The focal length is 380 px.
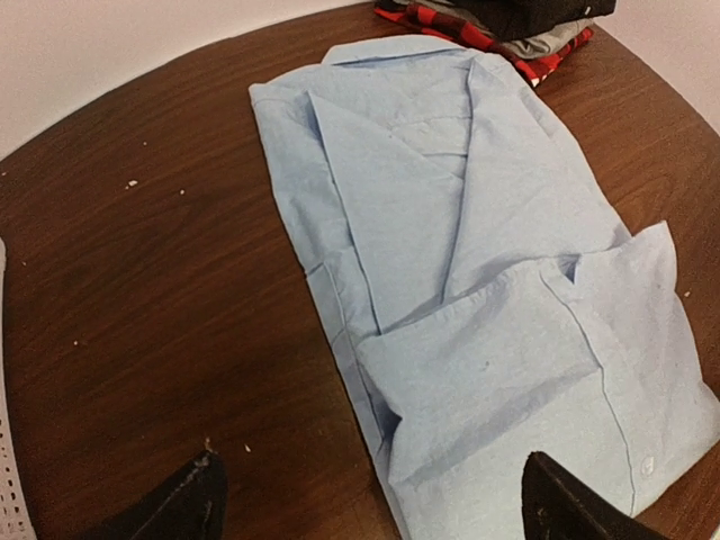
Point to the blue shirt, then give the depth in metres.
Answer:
(473, 281), 0.241 metres

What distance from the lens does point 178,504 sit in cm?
6.7

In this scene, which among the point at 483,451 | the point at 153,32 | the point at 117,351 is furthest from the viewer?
the point at 153,32

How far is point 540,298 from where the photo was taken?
0.214 meters

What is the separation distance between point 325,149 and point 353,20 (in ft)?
0.832

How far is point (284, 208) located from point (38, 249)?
231 millimetres

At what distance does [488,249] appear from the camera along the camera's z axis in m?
0.251

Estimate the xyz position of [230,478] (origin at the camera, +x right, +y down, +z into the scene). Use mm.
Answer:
(-82, 117, 193)

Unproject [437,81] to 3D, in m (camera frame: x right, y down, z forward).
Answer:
(0.064, -0.188, 0.319)

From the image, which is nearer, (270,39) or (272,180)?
(272,180)

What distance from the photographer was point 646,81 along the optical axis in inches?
16.28

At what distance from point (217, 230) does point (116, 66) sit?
0.299 meters

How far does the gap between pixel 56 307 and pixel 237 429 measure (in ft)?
0.588

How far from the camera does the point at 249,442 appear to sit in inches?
7.99

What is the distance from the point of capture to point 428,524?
0.539 ft

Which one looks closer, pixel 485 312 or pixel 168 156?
pixel 485 312

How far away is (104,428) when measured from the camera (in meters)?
0.195

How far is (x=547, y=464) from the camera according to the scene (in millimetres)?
81
